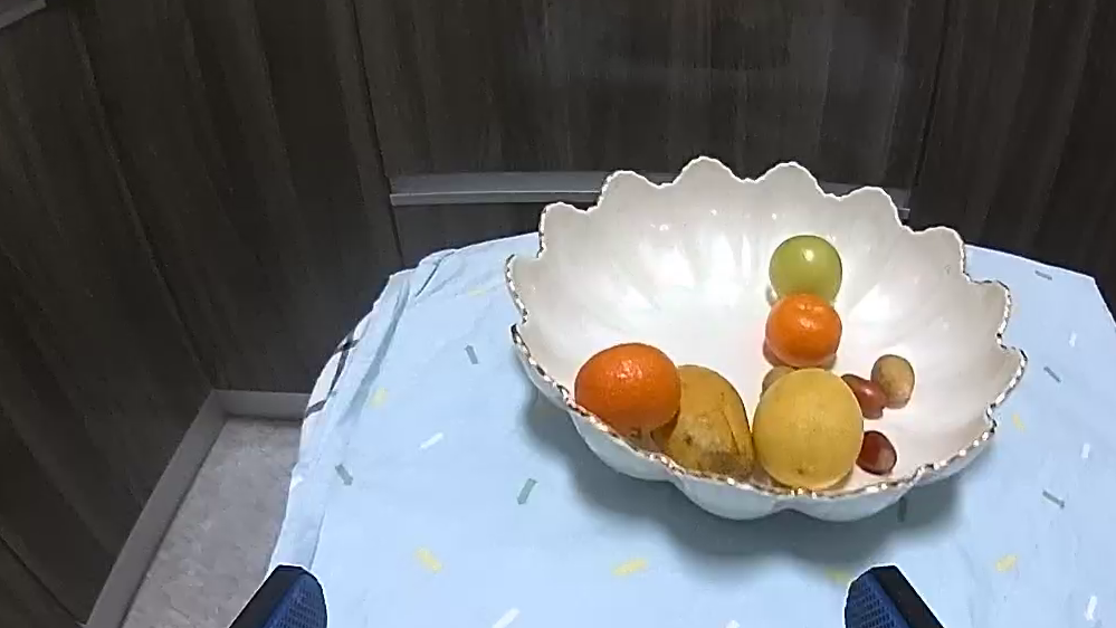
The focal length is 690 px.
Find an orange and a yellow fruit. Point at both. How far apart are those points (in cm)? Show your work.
Orange: pixel (627, 387), depth ≈ 29.4 cm
Yellow fruit: pixel (807, 417), depth ≈ 29.8 cm
Offset in the image plane ≈ 8.3 cm
Depth offset = 29.8 - 29.4 = 0.4 cm
Total distance = sqrt(offset in the image plane^2 + depth offset^2) = sqrt(8.3^2 + 0.4^2) = 8.3 cm
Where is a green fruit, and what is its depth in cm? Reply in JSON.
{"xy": [807, 266], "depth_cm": 40.2}
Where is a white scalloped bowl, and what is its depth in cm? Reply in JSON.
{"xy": [664, 266], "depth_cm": 44.8}
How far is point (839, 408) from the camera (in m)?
0.30
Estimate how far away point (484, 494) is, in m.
0.34
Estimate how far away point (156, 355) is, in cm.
84.3
